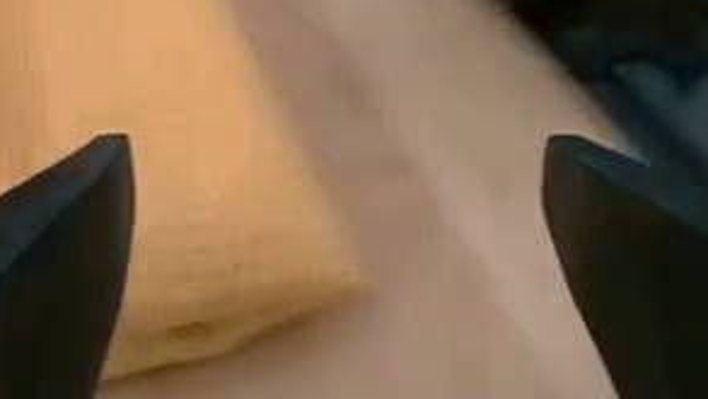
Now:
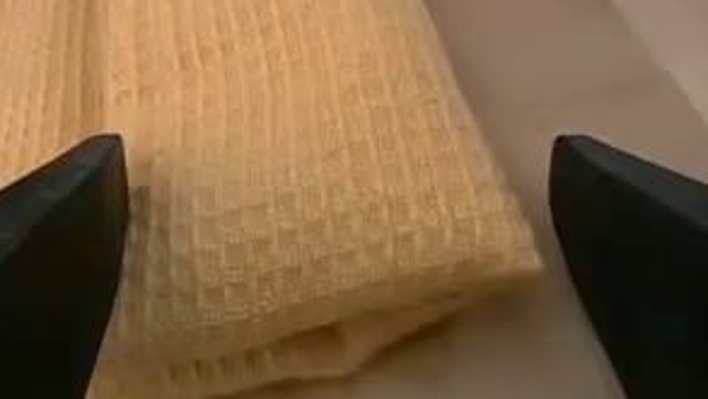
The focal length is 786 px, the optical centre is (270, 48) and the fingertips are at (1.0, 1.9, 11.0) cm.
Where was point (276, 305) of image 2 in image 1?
[179, 302]
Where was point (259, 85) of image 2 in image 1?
[172, 145]
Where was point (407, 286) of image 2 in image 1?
[288, 290]
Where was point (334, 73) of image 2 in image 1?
[233, 140]
